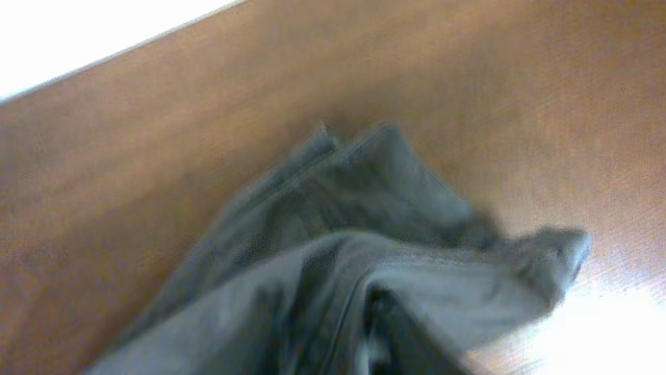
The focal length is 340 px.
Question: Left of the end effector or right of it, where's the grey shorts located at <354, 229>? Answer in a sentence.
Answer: Horizontally, the grey shorts located at <354, 229> is offset from the gripper to the right.

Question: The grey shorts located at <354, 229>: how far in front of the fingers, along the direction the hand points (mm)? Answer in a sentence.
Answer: Projected onto the approach axis, the distance from the fingertips to the grey shorts located at <354, 229> comes to 146 mm.

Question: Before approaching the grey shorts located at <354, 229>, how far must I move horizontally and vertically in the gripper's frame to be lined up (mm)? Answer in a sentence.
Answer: In the gripper's frame, pointing the fingers straight at the grey shorts located at <354, 229> calls for a shift of 16 mm right and 69 mm down.

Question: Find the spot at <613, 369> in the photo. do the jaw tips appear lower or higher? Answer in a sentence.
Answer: The jaw tips are higher in the photo.

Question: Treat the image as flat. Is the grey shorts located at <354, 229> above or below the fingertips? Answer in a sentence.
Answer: In the image, the grey shorts located at <354, 229> is above the fingertips.

